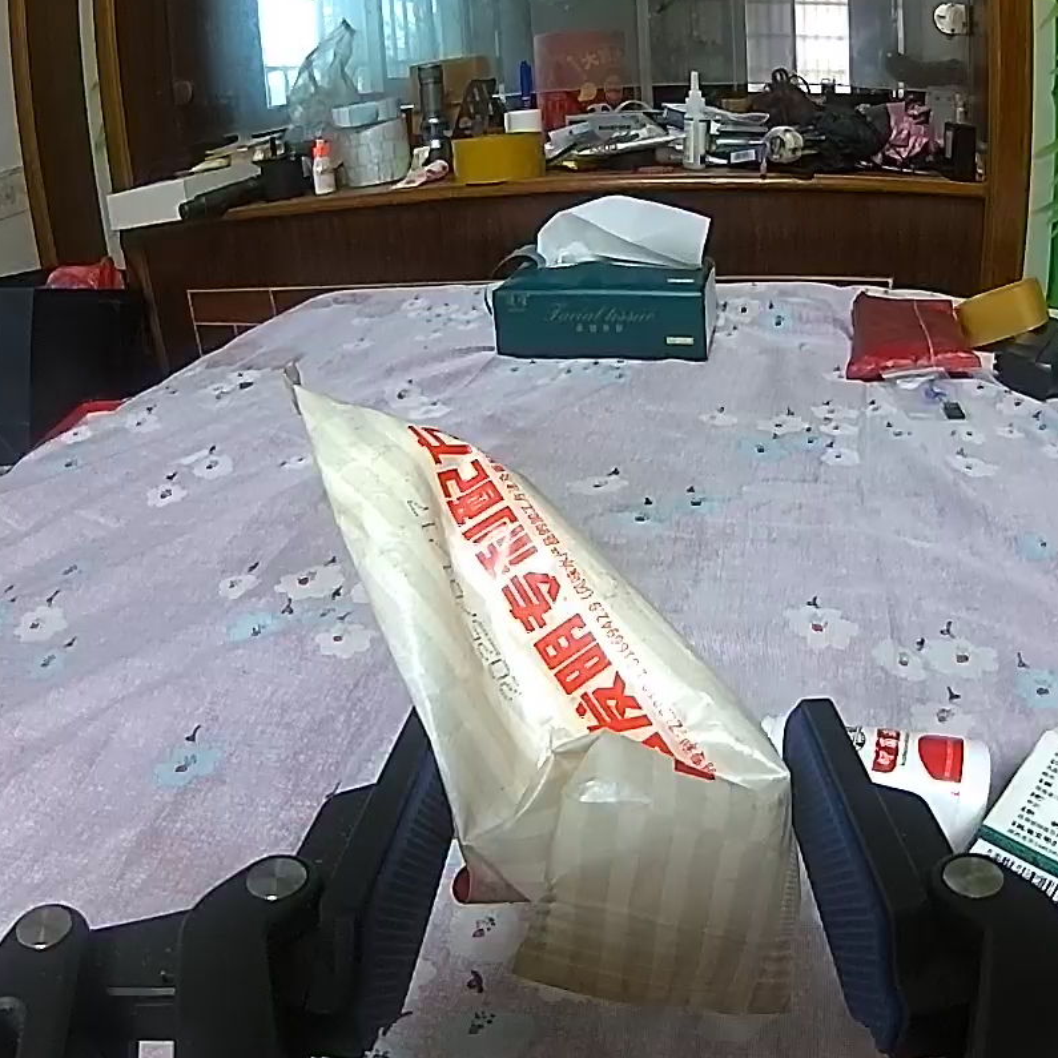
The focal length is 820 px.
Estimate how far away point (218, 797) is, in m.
0.21
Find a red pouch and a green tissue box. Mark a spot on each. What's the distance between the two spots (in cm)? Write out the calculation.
Red pouch: pixel (900, 333), depth: about 53.2 cm
Green tissue box: pixel (604, 309), depth: about 53.1 cm
Difference in the image plane: about 20.2 cm
Depth difference = 53.2 - 53.1 = 0.1 cm
Total distance = sqrt(difference in the image plane^2 + depth difference^2) = sqrt(20.2^2 + 0.1^2) = 20.2 cm
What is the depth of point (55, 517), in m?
0.38
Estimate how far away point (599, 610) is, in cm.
11.9
